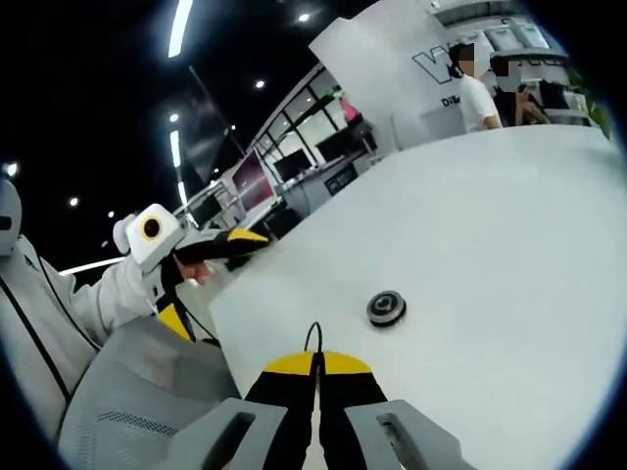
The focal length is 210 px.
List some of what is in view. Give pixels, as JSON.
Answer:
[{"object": "ring", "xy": [313, 337]}]

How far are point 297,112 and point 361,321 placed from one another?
412.5cm

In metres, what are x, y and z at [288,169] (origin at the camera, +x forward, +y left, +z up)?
(2.647, 0.375, 1.063)

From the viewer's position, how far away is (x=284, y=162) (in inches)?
102.26

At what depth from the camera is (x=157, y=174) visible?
2.90 metres

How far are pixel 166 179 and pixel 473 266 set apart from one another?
4685 millimetres

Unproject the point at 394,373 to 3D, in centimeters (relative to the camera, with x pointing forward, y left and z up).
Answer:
(15.3, -7.0, -11.3)

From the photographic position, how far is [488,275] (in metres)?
0.17

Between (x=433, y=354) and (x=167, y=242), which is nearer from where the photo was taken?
(x=433, y=354)

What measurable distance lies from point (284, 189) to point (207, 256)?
8.612 ft

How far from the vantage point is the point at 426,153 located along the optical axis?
70.6 centimetres

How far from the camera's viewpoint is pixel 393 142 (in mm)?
2040

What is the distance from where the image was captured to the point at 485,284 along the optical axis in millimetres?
163

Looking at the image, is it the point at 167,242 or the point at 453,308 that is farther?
the point at 167,242

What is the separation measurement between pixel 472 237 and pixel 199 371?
46.4cm

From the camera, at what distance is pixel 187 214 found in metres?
4.44

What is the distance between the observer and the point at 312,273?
39.5cm

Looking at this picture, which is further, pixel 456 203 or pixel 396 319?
pixel 456 203
